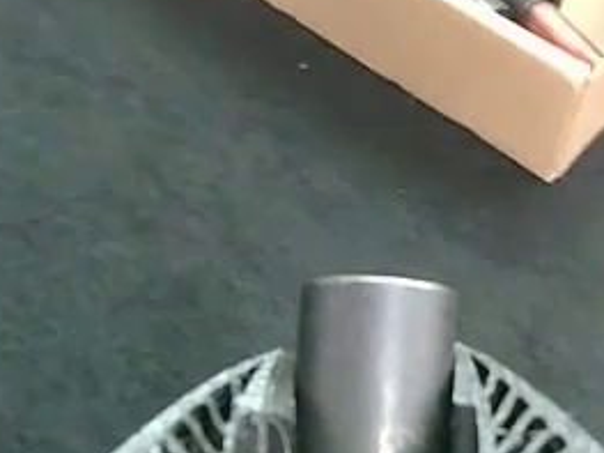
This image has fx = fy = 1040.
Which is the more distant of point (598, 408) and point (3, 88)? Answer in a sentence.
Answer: Of point (598, 408) and point (3, 88), the one with the larger depth is point (3, 88).
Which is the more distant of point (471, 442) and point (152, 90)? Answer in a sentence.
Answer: Of point (471, 442) and point (152, 90), the one with the larger depth is point (152, 90).
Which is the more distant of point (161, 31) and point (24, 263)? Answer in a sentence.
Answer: Of point (161, 31) and point (24, 263), the one with the larger depth is point (161, 31).
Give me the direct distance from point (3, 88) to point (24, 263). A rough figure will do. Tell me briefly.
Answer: Point (3, 88) and point (24, 263) are 0.07 m apart.
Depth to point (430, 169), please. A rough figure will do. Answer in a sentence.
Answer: The distance between the camera and point (430, 169) comes out to 0.30 m.
